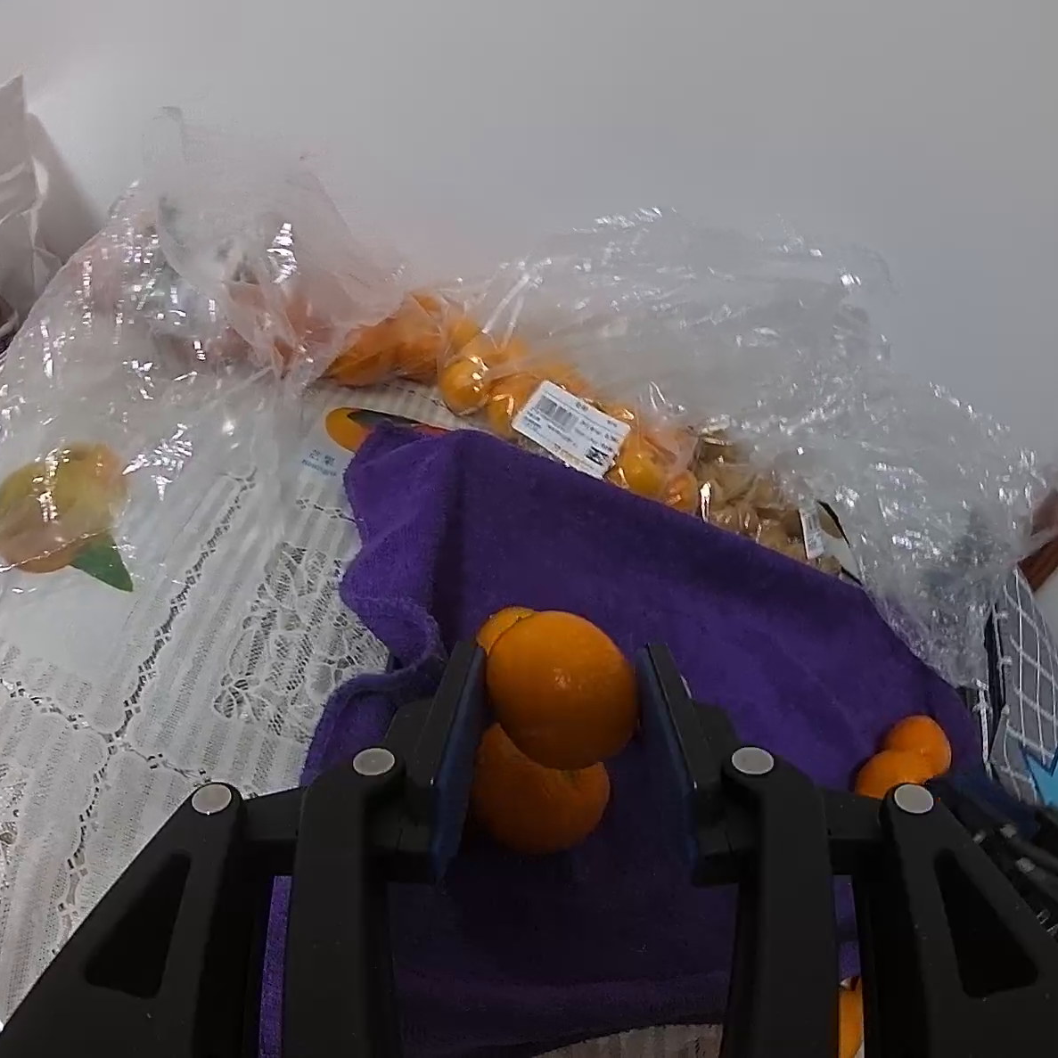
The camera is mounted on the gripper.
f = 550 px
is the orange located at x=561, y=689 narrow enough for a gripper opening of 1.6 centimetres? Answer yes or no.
no
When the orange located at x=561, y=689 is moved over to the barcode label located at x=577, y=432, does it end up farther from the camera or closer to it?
farther
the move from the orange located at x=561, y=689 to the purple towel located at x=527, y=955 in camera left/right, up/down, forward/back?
left 0.9 centimetres, down 8.6 centimetres, forward 1.1 centimetres
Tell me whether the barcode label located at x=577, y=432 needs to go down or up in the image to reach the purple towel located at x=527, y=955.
down
